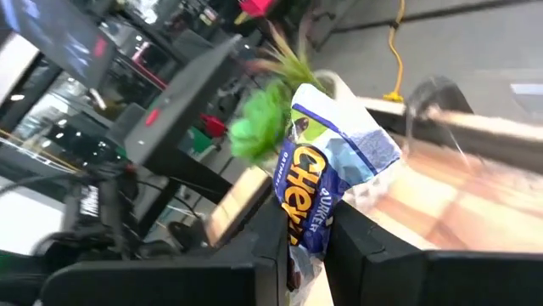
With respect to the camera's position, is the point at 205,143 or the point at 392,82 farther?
the point at 205,143

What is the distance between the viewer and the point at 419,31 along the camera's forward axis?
1896 millimetres

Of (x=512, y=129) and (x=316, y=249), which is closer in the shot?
(x=316, y=249)

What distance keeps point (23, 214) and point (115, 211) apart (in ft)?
9.811

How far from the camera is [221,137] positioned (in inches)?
113.74

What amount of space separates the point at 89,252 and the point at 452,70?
69.75 inches

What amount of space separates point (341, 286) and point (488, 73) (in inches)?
66.12

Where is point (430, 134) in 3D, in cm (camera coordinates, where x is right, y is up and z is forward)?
(17.7, 2.2, 30.8)

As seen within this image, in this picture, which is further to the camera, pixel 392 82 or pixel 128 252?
pixel 392 82

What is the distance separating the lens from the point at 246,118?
311 millimetres

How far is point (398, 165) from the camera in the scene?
0.327 metres

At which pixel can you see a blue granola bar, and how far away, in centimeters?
[327,161], 8.7 centimeters

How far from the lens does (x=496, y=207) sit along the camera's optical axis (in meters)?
0.232

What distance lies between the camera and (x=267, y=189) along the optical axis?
18.45 inches

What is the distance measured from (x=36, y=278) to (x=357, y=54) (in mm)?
2412

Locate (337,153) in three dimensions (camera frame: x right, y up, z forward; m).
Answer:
(0.020, 0.000, 0.086)

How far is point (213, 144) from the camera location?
2.785m

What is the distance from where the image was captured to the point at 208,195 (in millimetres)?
838
